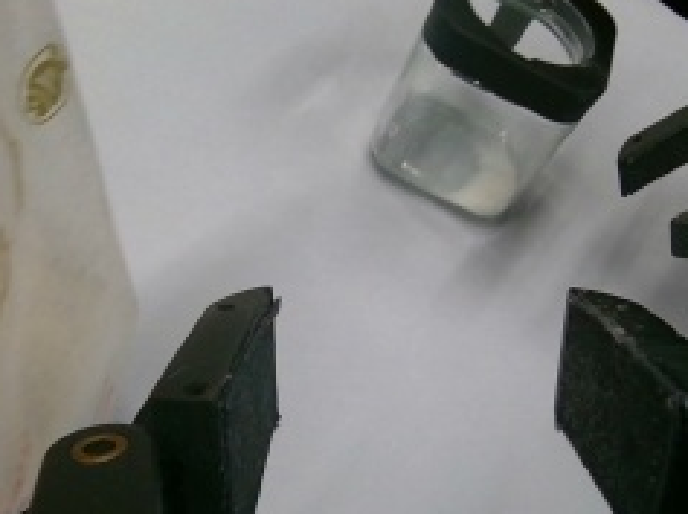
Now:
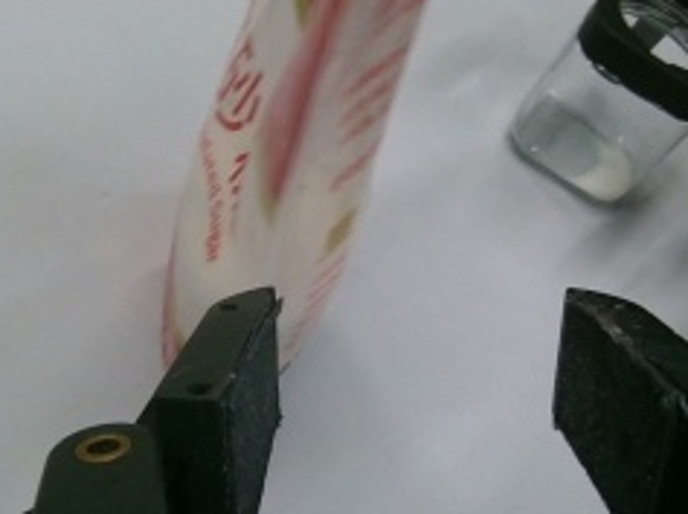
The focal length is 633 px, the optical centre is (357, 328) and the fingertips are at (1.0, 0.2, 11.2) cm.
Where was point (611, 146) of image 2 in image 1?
[492, 149]
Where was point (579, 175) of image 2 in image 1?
[455, 190]
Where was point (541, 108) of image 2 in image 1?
[404, 116]
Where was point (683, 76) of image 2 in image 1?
[550, 73]
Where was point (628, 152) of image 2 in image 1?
[513, 153]
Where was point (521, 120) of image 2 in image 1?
[381, 134]
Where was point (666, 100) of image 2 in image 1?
[535, 102]
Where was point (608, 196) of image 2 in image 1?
[491, 210]
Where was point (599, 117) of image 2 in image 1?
[477, 112]
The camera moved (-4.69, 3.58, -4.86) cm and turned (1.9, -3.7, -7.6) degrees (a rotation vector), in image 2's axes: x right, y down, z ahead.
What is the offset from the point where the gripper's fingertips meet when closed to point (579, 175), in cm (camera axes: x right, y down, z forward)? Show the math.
Match in image 1: (455, 190)
Lens distortion: small
Corrected for the turn = (455, 190) rotated by (-1.9, 3.7, 7.6) degrees = (513, 227)
Disparity in x = 513 - 579 = -66 px
Pixels from centre = 513 - 357 = 156 px
Depth = (focal length * move right - pixels from centre * move ahead) / disparity = (633 * (-4.69) - 156 * (-4.86)) / (-66) = (-2968.77 - (-758.16)) / (-66) = -2210.61 / (-66) = 33.5 cm
Right of the camera = (x - centre x) * depth / focal length = (579 - 357) * 33.5 / 633 = 11.7 cm
Down from the camera = (y - centre y) * depth / focal length = (175 - 328) * 33.5 / 633 = -8.1 cm
Offset = (right, down, depth) - fingertips = (11.7, -8.1, 33.5) - (1.0, 0.2, 11.2) = (10.7, -8.3, 22.3) cm
Between the fingers? no
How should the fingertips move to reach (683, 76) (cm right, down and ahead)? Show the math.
Match in image 1: (550, 73)
Lens distortion: small
Corrected for the turn = (550, 73) rotated by (-1.9, 3.7, 7.6) degrees = (624, 122)
Disparity in x = 624 - 683 = -59 px
Pixels from centre = 624 - 357 = 267 px
Depth = (focal length * move right - pixels from centre * move ahead) / disparity = (633 * (-4.69) - 267 * (-4.86)) / (-59) = (-2968.77 - (-1297.62)) / (-59) = -1671.15 / (-59) = 28.3 cm
Right of the camera ≈ 14.7 cm
Down from the camera ≈ -11.4 cm
Offset = (right, down, depth) - fingertips = (14.7, -11.4, 28.3) - (1.0, 0.2, 11.2) = (13.7, -11.6, 17.1) cm
Between the fingers? no
